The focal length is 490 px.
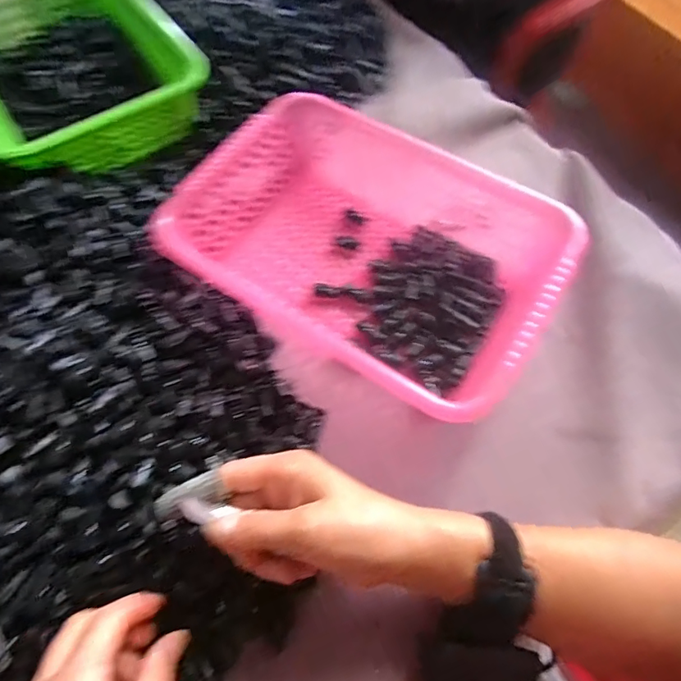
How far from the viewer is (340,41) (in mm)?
586

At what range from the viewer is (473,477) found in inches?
15.15

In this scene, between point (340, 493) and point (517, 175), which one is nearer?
point (340, 493)

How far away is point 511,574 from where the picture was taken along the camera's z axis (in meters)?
0.29

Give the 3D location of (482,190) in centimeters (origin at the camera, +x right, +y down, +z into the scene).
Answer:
(12.8, -13.5, 43.8)

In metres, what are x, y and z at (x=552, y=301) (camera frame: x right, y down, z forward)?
(0.160, -0.029, 0.366)

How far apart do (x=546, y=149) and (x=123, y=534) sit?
54.6 centimetres

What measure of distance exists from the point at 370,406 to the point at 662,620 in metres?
0.23

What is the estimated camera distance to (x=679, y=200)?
112.4 centimetres

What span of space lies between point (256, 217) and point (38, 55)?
35.8cm

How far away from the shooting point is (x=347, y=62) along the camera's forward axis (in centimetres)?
57.7

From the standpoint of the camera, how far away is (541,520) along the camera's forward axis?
36.2 centimetres

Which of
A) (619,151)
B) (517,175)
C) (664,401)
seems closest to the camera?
(664,401)

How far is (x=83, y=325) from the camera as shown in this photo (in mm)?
383

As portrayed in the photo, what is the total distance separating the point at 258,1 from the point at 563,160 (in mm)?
408

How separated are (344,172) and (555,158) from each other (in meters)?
0.23

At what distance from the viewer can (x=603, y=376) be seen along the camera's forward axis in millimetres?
402

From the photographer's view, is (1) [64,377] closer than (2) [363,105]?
Yes

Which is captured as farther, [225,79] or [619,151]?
[619,151]

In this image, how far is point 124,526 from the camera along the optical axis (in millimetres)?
330

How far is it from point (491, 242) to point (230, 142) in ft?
0.84

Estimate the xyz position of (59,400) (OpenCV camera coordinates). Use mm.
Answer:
(-202, 43, 349)

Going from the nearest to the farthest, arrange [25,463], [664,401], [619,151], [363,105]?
1. [25,463]
2. [664,401]
3. [363,105]
4. [619,151]
